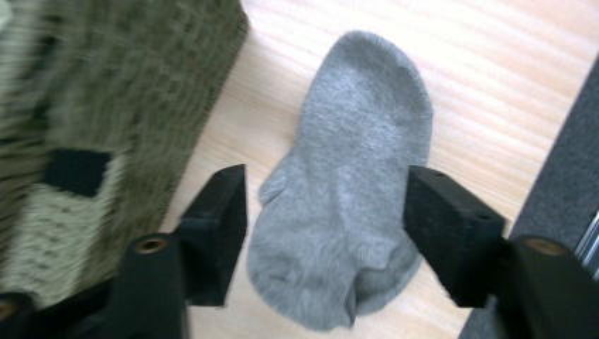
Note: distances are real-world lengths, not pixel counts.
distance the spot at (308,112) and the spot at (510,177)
12.3 cm
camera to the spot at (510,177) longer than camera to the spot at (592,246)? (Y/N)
N
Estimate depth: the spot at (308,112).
17.4 cm
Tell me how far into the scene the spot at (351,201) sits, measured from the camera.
17.6 cm
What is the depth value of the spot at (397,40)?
17.7 cm
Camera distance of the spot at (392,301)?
18.4 cm
